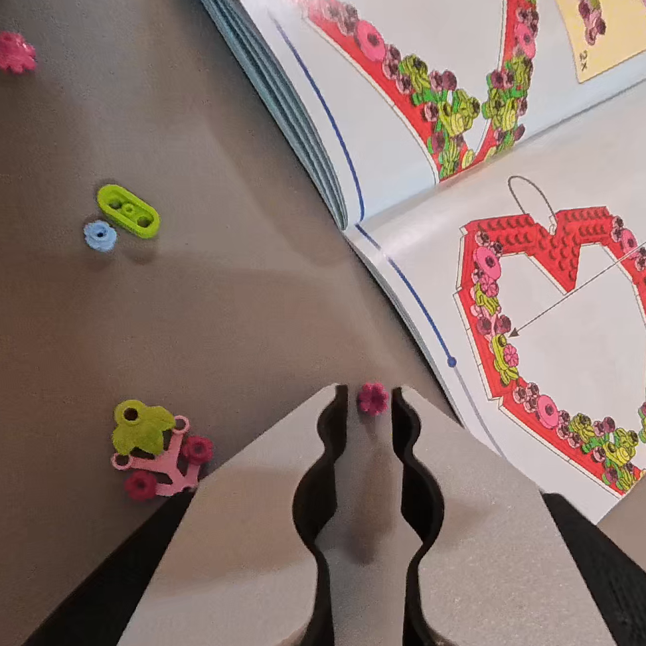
How far does the camera sit from the spot at pixel x=354, y=338?
[1] 64 cm
[2] 125 cm
[3] 17 cm
[4] 32 cm
[3]
How far does the camera sit from the spot at pixel x=19, y=266?
[1] 15 cm
[2] 7 cm
[1]
How far does the camera sit from the spot at pixel x=633, y=37?
[1] 11 cm
[2] 22 cm
[2]
How far does the camera sit from the spot at pixel x=102, y=516?
[1] 7 cm
[2] 13 cm
[2]
How far does the camera sit from the spot at pixel x=542, y=401?
[1] 17 cm
[2] 37 cm
[1]
How far does the camera sit from the spot at pixel x=534, y=147?
[1] 10 cm
[2] 20 cm
[2]
